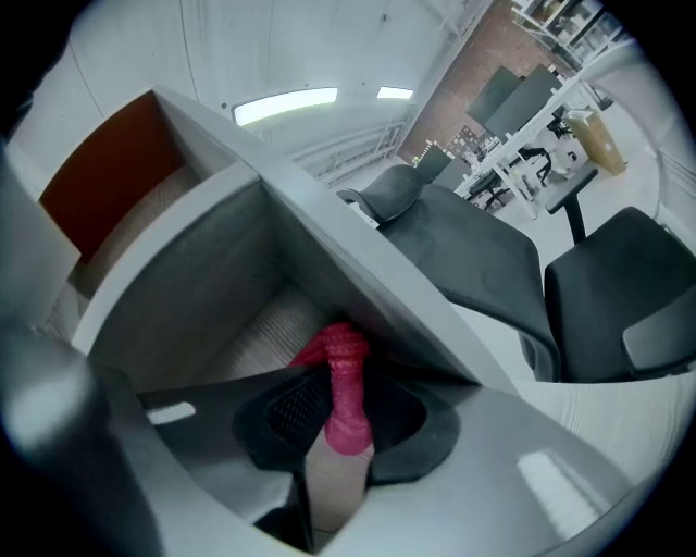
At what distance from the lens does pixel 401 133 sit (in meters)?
3.359

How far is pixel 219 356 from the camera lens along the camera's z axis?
0.422 feet

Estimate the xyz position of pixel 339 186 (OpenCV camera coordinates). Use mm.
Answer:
(-179, -2097, 3462)

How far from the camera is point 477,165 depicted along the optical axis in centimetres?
124.4

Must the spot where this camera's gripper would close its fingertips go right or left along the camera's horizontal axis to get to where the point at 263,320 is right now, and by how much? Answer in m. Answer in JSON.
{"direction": "left", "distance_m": 0.076}

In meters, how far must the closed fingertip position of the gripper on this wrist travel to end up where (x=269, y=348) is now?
0.080

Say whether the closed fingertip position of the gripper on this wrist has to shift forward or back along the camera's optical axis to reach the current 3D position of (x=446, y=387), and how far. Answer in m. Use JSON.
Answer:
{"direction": "back", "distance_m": 0.047}

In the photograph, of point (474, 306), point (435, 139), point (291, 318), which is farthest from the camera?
point (435, 139)

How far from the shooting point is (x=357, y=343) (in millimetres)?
100

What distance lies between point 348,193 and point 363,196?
37 millimetres

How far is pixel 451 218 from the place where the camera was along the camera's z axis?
1.333 ft

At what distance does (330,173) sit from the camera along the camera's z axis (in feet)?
9.918

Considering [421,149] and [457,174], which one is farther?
[421,149]

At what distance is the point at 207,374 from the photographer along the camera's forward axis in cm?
11.9

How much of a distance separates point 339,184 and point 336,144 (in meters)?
1.097

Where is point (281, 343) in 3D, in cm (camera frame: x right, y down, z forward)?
(-6.5, 6.3, 14.7)

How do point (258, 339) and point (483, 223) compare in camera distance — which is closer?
point (258, 339)

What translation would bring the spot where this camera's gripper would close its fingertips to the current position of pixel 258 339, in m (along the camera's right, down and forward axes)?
(-0.080, 0.007, 0.037)

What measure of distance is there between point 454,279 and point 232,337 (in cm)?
35.2

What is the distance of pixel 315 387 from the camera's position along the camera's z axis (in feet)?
0.266

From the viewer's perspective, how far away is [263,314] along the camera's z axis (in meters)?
0.151

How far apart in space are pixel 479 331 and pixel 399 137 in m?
5.166

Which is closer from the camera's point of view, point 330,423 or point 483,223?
point 330,423

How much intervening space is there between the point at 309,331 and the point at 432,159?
7.380 ft

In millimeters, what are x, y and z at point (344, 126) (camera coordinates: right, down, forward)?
(-61, -2632, 2253)

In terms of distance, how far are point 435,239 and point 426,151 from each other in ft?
6.434

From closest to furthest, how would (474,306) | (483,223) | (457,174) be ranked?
(474,306) → (483,223) → (457,174)
